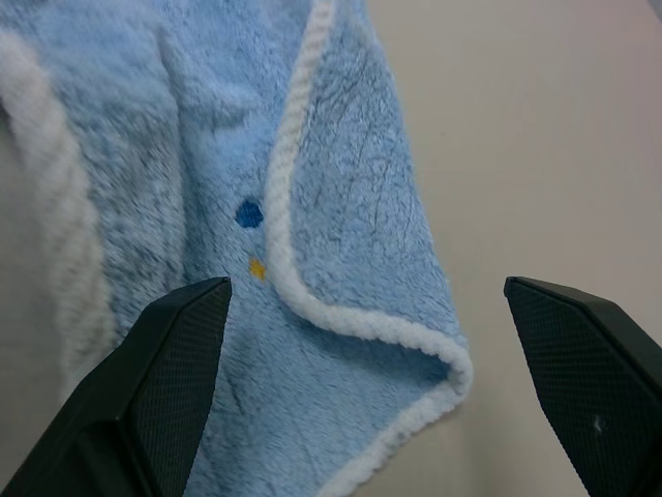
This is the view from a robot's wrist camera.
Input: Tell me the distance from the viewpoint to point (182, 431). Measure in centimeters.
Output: approximately 7.2 centimeters
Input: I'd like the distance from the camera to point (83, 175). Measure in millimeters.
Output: approximately 86 millimeters
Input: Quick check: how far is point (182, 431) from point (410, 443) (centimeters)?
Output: approximately 9.2 centimeters
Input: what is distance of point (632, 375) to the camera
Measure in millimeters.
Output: approximately 60 millimeters
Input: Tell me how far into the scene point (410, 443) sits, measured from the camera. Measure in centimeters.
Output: approximately 13.8 centimeters
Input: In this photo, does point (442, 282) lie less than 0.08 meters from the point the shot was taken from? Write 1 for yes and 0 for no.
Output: 0
